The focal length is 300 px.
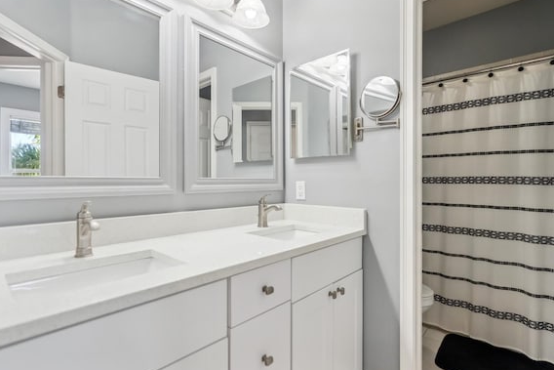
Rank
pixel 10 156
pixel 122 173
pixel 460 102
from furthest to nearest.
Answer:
pixel 460 102 → pixel 122 173 → pixel 10 156

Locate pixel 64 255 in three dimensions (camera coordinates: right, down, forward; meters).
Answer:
(-0.71, 0.24, 0.99)

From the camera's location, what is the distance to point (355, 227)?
5.08 ft

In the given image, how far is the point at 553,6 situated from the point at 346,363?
8.68 ft

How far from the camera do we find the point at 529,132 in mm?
1877

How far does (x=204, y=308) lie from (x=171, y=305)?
0.10 m

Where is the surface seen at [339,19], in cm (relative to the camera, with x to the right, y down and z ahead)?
(35, -92, 166)

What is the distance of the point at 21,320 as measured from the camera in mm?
541

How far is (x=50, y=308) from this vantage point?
59 cm

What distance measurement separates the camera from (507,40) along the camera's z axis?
2181mm

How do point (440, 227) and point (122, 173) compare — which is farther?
point (440, 227)

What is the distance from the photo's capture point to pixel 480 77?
2.06 meters

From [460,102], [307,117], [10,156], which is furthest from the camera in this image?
[460,102]

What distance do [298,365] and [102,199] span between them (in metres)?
1.00

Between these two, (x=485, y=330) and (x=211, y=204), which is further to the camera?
(x=485, y=330)

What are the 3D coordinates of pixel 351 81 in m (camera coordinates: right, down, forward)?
(0.40, -0.56, 1.60)

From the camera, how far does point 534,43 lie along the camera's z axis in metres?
2.08

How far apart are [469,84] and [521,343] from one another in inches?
68.7

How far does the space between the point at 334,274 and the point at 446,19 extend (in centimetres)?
227

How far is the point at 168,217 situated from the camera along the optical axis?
52.2 inches

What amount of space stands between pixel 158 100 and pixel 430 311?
2399mm

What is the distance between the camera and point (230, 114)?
1653mm
